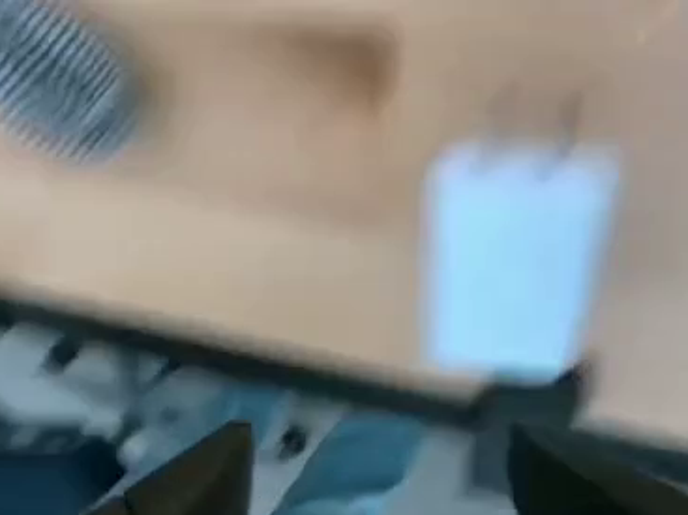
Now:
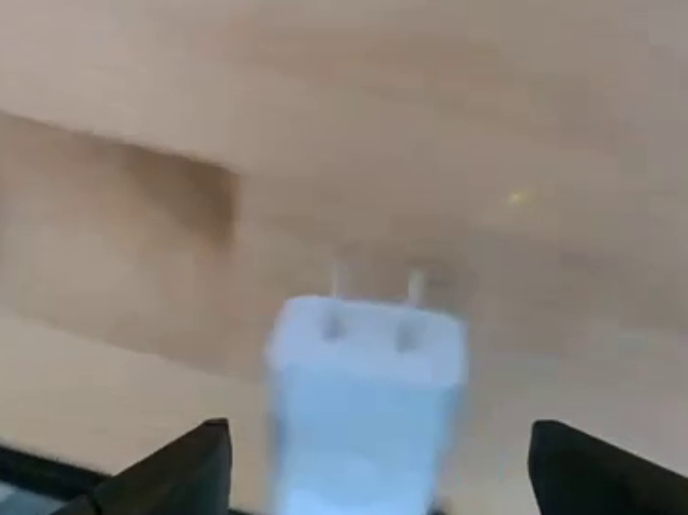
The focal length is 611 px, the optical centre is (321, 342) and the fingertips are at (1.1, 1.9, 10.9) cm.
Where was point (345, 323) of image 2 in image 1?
[496, 162]
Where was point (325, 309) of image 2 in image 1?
[478, 152]
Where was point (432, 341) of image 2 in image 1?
[574, 174]
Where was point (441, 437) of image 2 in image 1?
[585, 270]
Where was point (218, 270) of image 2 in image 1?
[375, 136]
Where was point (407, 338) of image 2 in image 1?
[551, 172]
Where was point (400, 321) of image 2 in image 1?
[545, 157]
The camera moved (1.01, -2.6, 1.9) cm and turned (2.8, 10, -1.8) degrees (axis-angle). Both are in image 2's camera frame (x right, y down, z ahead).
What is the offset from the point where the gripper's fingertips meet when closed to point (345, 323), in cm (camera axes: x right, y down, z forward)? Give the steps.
Match in image 1: (496, 162)
Lens distortion: small
Corrected for the turn = (496, 162) rotated by (-2.8, -10, 1.8) degrees = (388, 203)
Disparity in y = 203 - 323 = -120 px
Pixels from centre = 203 - 342 = -139 px
Depth = (focal length × move down - pixels from centre × move ahead) / disparity = (611 × (-2.6) - (-139) × 1.9) / (-120) = (-1588.6 - (-264.1)) / (-120) = -1324.5 / (-120) = 11.0 cm
Right of the camera = (x - centre x) × depth / focal length = (345 - 321) × 11.0 / 611 = 0.4 cm
Down from the camera = (y - centre y) × depth / focal length = (323 - 342) × 11.0 / 611 = -0.3 cm
From the fingertips = (right, down, depth) - fingertips = (0.4, -0.3, 11.0) - (1.1, 1.9, 10.9) = (-0.7, -2.2, 0.1) cm
Would closing now pinch that exact spot? no
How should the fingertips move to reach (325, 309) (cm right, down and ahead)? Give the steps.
Match in image 1: (478, 152)
Lens distortion: small
Corrected for the turn = (478, 152) rotated by (-2.8, -10, 1.8) degrees = (372, 192)
Disparity in y = 192 - 309 = -117 px
Pixels from centre = 192 - 342 = -150 px
Depth = (focal length × move down - pixels from centre × move ahead) / disparity = (611 × (-2.6) - (-150) × 1.9) / (-117) = (-1588.6 - (-285)) / (-117) = -1303.6 / (-117) = 11.1 cm
Right of the camera = (x - centre x) × depth / focal length = (325 - 321) × 11.1 / 611 = 0.1 cm
Down from the camera = (y - centre y) × depth / focal length = (309 - 342) × 11.1 / 611 = -0.6 cm
From the fingertips = (right, down, depth) - fingertips = (0.1, -0.6, 11.1) - (1.1, 1.9, 10.9) = (-1.0, -2.5, 0.2) cm
Would closing now pinch that exact spot? no
